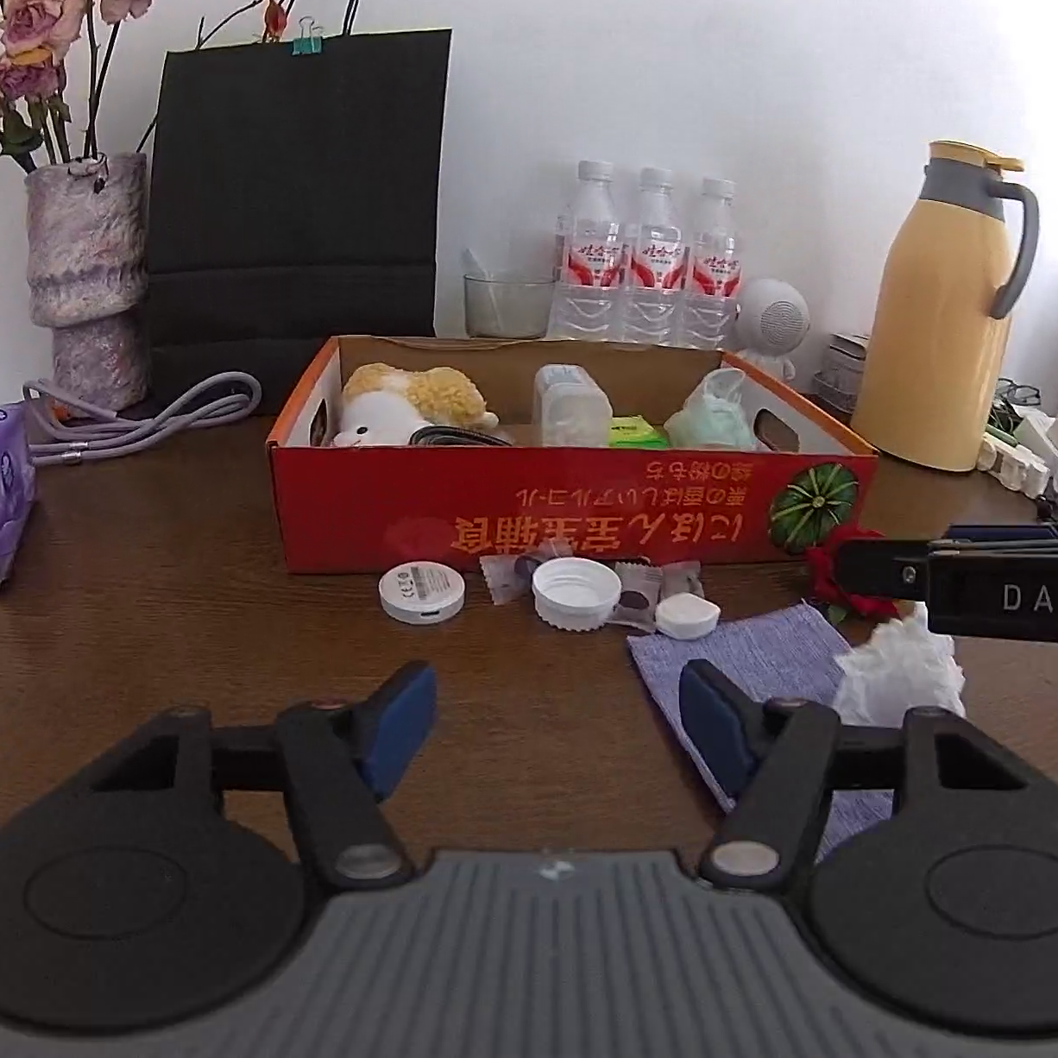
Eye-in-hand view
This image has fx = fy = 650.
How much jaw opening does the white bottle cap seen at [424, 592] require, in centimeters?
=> 4.0
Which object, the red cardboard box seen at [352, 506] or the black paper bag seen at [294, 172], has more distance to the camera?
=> black paper bag
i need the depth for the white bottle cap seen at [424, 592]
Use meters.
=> 0.295
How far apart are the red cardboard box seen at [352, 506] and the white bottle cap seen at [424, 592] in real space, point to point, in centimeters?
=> 5.3
